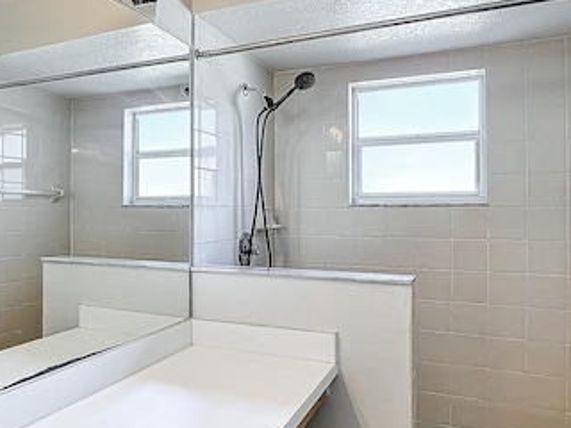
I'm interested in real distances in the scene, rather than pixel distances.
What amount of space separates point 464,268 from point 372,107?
976 millimetres

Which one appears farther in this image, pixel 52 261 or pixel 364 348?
pixel 364 348

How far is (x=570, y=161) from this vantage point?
2.61 meters

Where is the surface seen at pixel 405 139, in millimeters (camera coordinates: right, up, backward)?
(615, 400, -2843)

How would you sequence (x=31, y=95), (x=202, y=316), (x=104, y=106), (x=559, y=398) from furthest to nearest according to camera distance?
1. (x=559, y=398)
2. (x=202, y=316)
3. (x=104, y=106)
4. (x=31, y=95)

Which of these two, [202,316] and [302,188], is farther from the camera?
[302,188]

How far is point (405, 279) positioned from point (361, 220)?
113cm

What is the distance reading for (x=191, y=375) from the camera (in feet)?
5.18

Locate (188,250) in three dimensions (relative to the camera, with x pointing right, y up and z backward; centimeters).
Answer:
(-41, -15, -199)

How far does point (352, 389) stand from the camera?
1.75 m

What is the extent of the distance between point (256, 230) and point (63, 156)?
145 cm

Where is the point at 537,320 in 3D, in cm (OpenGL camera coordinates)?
(116, -51, -265)

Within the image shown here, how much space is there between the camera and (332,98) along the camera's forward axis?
114 inches

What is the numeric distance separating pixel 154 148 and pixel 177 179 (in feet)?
0.55

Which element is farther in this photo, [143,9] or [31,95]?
[143,9]

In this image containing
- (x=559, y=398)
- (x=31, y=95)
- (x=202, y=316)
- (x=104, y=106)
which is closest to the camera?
(x=31, y=95)

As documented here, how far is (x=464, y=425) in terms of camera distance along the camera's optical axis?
2.73 metres

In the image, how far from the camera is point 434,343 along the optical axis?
2782mm

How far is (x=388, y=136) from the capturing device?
2868mm

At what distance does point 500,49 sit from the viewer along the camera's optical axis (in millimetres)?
2689

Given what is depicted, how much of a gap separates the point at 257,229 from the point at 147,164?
1030 mm

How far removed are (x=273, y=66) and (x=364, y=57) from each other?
1.60 ft

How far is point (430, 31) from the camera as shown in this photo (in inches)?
95.1
